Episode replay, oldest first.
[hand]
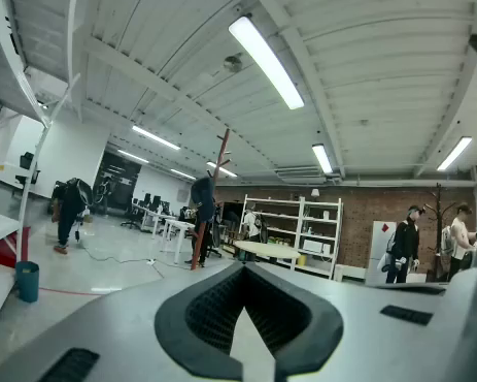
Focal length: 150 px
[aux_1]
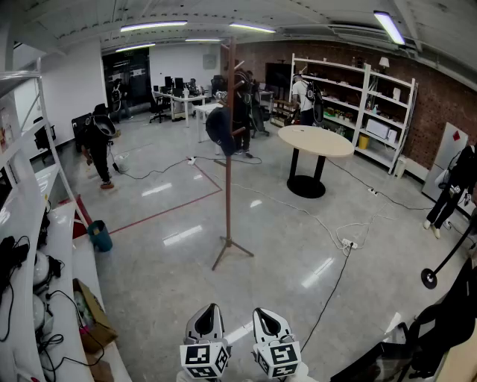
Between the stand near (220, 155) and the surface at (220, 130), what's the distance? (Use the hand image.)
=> 6.8 feet
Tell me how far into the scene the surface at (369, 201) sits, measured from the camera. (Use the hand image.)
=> 10.4 feet
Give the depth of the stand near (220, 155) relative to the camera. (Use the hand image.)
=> 3.3 feet
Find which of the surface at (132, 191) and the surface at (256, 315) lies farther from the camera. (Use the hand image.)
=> the surface at (132, 191)
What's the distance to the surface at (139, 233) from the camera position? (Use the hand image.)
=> 13.0 feet
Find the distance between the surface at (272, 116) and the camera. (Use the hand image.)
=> 7.7 feet
